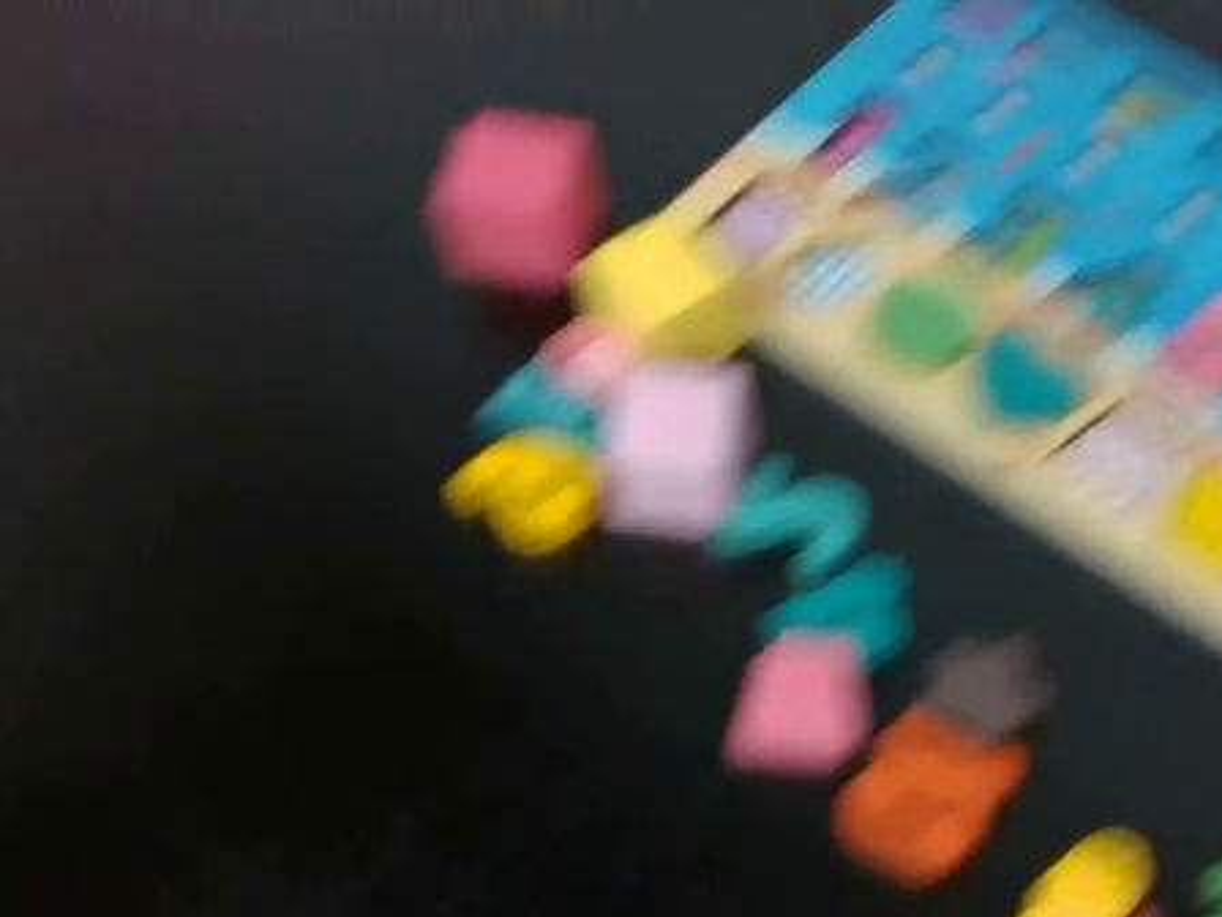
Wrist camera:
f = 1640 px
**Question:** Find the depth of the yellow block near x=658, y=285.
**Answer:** It's roughly 476 mm from the lens.

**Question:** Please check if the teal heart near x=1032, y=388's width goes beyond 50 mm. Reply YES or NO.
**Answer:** NO.

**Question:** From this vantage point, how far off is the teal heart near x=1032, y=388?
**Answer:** It's roughly 468 mm from the lens.

